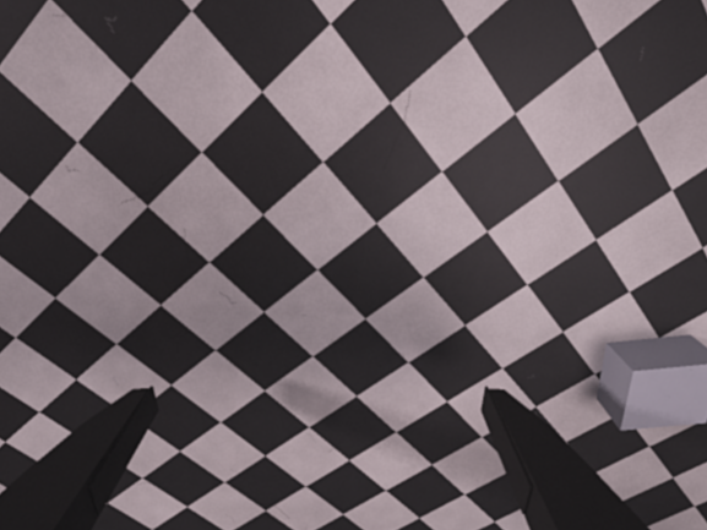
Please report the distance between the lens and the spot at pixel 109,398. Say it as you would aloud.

Seventeen centimetres

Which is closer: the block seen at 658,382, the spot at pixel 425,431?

The block seen at 658,382

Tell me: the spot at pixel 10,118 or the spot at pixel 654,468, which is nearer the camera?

The spot at pixel 10,118

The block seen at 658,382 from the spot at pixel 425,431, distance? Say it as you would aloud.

Nine centimetres

